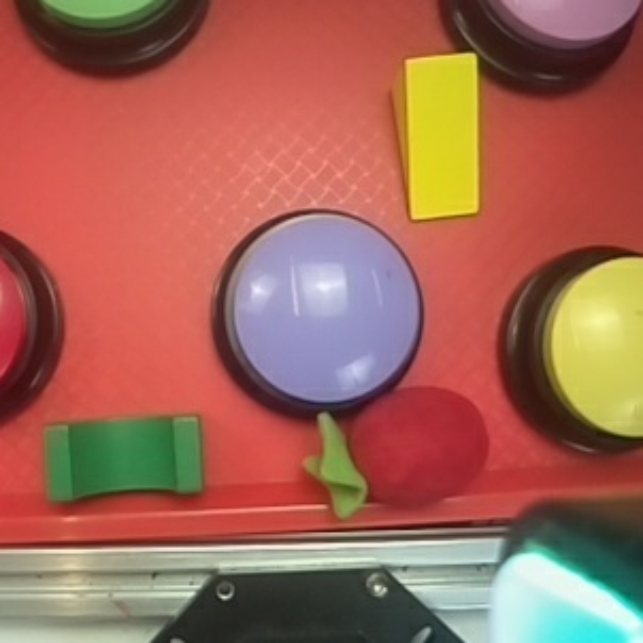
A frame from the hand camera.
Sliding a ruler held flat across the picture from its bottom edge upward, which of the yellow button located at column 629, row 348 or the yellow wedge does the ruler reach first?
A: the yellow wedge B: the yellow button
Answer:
B
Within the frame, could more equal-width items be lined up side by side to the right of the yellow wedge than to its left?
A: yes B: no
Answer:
B
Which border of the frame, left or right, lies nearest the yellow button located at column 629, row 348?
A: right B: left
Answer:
A
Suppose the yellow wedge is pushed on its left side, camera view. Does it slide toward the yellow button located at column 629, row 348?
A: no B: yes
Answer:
B
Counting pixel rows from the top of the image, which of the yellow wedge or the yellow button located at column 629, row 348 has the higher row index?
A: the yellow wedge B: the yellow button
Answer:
B
